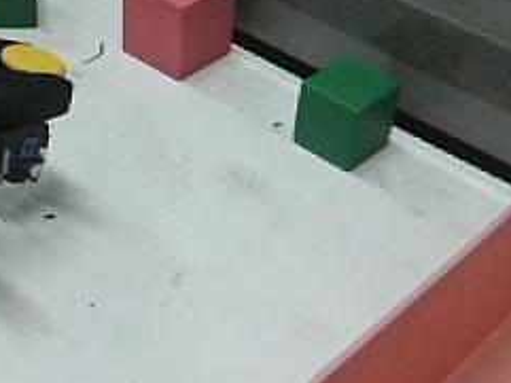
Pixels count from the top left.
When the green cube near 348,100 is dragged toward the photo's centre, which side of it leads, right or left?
left
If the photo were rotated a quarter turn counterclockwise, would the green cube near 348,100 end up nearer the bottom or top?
top
